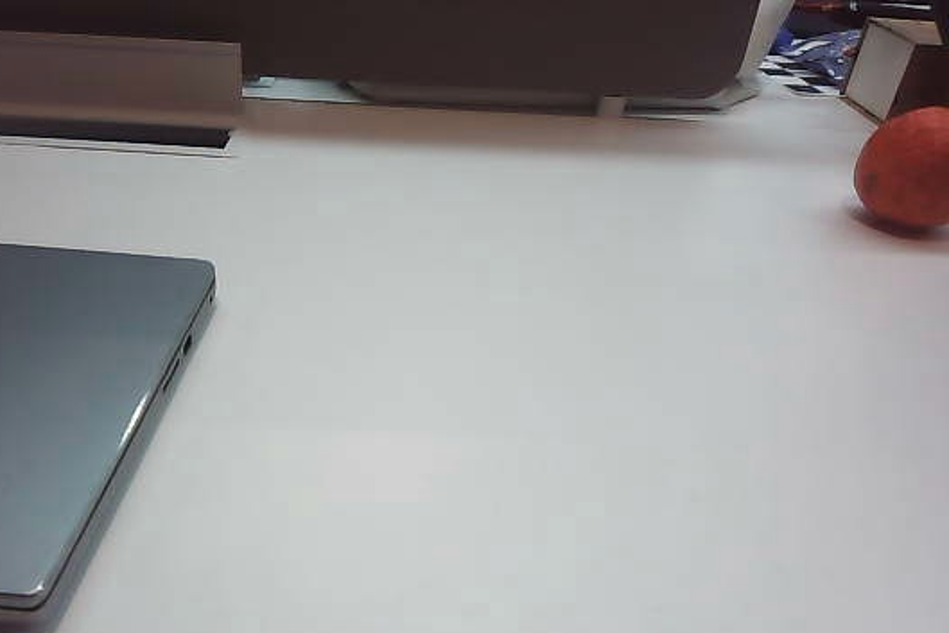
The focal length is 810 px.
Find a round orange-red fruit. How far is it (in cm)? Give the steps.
Position in the image: (905, 167)
Edge pixels: (901, 113), (901, 235)
Apparent span = 235 - 113 = 122 px
Actual span ≈ 8.0 cm
Depth = focal length × actual span / apparent span = 810 × 8.0 / 122 = 53.1 cm
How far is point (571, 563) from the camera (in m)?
0.29
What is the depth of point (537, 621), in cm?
26.8
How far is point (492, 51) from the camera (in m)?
0.69
